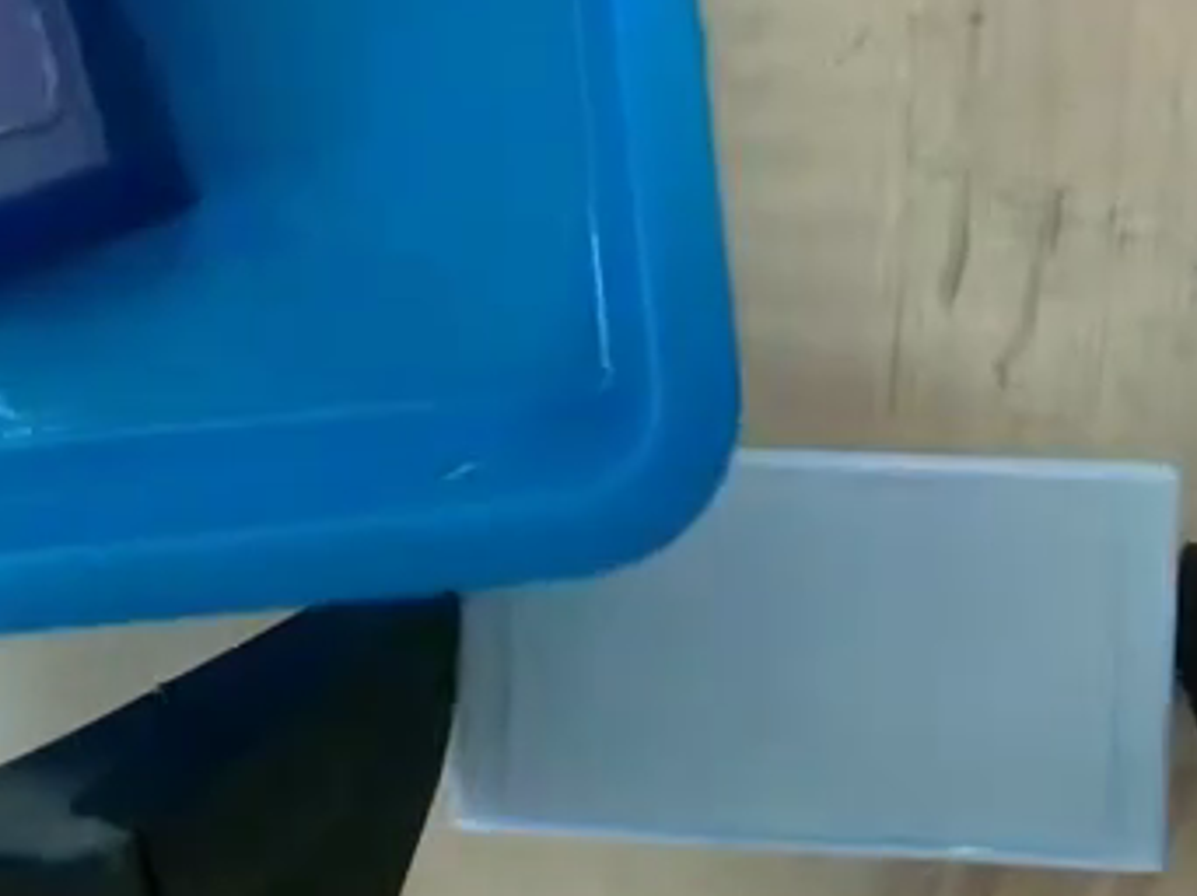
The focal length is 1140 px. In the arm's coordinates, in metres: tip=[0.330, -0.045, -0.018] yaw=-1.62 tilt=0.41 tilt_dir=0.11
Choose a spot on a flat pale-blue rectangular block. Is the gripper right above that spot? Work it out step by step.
Flat pale-blue rectangular block: pixel (810, 663)
Spot straight below the gripper: (829, 589)
Error right in the picture ≈ -0.003 m
Error up in the picture ≈ -0.005 m
Picture right, in the arm's axes = (cos(yaw), sin(yaw)) = (cos(-1.62), sin(-1.62)) = (-0.049, -0.999)
Picture up, in the arm's axes = (-sin(yaw), cos(yaw)) = (0.999, -0.049)
Move = error right · picture right + error up · picture up = -0.003 · (-0.049, -0.999) + (-0.005) · (0.999, -0.049) = (-0.005, 0.003) m
New position = tip + move = (0.330, -0.045) + (-0.005, 0.003) = (0.325, -0.042) m
Distance to move = √((-0.005)² + 0.003²) = 0.006 m
Lined up (within 0.02 m)? 0.006 < 0.02, so yes
